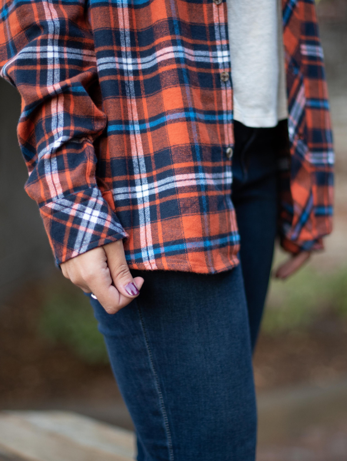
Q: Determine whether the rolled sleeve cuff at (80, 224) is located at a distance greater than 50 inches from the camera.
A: no
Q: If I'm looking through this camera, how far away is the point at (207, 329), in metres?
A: 0.784
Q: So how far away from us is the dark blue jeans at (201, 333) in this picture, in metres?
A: 0.782
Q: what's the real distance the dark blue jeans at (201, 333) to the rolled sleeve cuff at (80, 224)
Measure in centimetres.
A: 23.1
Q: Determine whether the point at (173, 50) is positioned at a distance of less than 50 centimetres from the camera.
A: no
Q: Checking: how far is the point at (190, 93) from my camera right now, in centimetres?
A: 77.5
